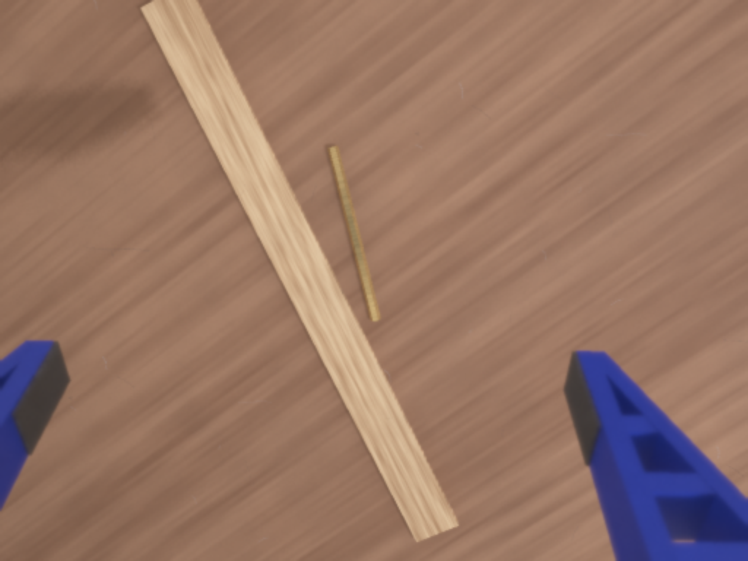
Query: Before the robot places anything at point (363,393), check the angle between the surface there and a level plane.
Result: 0°
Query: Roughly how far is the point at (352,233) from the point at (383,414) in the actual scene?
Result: 0.08 metres
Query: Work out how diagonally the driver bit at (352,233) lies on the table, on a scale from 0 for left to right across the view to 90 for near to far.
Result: 76°
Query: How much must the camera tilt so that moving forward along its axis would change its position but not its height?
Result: 77°
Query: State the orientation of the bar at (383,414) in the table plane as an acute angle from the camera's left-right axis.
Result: 64°
